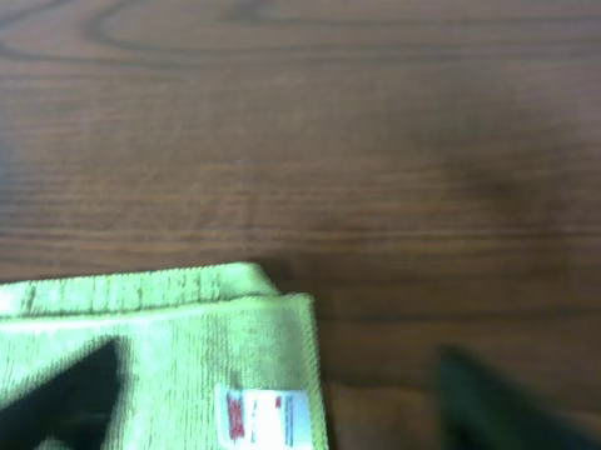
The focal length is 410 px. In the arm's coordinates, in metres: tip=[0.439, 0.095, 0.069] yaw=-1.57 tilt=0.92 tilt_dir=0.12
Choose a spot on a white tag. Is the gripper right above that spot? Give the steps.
White tag: pixel (269, 419)
Where the gripper would land: (307, 397)
Error right in the image ~ -0.015 m
Error up in the image ~ -0.008 m
Image right, in the arm's axes = (cos(yaw), sin(yaw)) = (cos(-1.57), sin(-1.57)) = (0.001, -1.000)
Image up, in the arm's axes = (-sin(yaw), cos(yaw)) = (1.000, 0.001)
Move = error right * image right + error up * image up = -0.015 * (0.001, -1.000) + (-0.008) * (1.000, 0.001) = (-0.008, 0.015) m
Goal = tip + move = (0.439, 0.095) + (-0.008, 0.015) = (0.431, 0.110) m
Length of the move = sqrt((-0.008)**2 + 0.015**2) = 0.017 m
Lined up (within 0.02 m)? 0.017 < 0.02, so yes
